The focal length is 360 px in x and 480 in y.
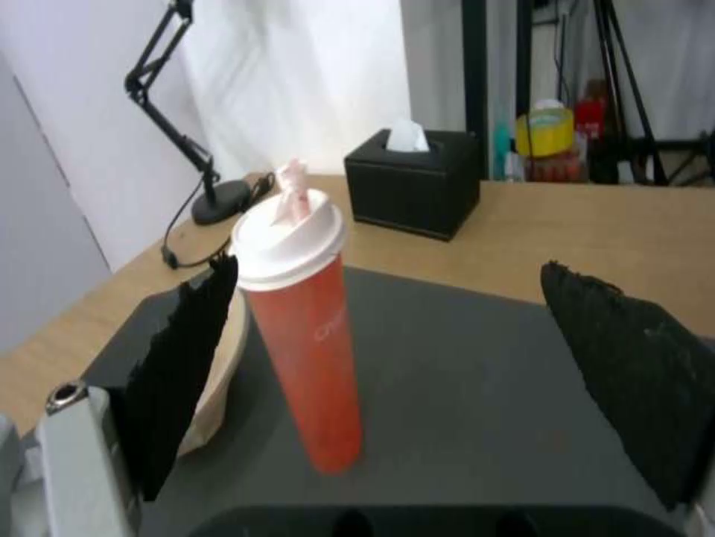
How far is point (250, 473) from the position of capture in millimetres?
365

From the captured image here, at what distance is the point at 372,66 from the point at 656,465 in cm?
74.2

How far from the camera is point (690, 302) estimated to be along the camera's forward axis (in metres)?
0.40

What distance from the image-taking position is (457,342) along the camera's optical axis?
425mm

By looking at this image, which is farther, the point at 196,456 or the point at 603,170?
the point at 603,170

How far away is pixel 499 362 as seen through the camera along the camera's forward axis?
1.292 ft

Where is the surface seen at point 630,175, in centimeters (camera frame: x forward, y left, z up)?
(184.1, -139.9, 35.4)

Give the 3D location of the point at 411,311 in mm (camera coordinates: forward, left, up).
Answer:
(479, -70, -43)

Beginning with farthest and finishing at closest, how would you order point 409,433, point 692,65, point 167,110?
point 692,65, point 167,110, point 409,433

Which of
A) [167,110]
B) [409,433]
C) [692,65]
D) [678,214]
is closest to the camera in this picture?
[409,433]

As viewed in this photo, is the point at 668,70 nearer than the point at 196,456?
No

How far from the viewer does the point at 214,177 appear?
857mm

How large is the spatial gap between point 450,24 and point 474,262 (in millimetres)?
507

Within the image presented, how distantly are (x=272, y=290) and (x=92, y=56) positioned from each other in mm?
1047

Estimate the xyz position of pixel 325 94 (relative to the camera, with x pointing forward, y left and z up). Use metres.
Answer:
(0.828, 0.075, 0.297)

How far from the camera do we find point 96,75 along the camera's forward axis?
3.173 feet

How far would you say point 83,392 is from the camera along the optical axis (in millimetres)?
68

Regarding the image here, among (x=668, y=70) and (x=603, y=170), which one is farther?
(x=668, y=70)

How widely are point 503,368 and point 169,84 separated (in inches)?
42.76

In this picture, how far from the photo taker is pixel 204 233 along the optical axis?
79.0 centimetres

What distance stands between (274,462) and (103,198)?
101.2 cm

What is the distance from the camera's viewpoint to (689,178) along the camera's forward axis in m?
1.87

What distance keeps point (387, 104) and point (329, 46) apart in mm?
161
